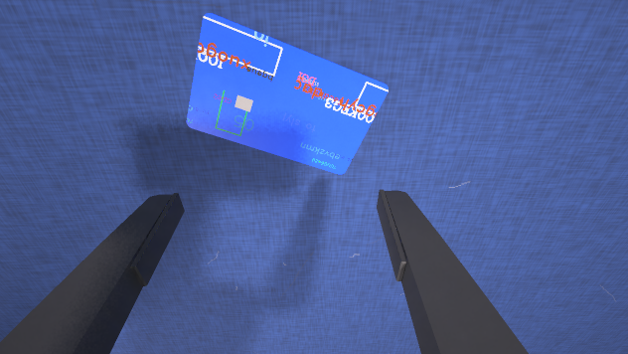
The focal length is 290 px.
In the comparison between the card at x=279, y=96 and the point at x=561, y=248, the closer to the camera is the card at x=279, y=96.
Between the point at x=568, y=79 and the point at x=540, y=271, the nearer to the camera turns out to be the point at x=568, y=79.
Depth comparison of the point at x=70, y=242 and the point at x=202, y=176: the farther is the point at x=70, y=242.
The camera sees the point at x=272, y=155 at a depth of 158 millimeters.
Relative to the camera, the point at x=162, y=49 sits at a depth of 126 millimeters.
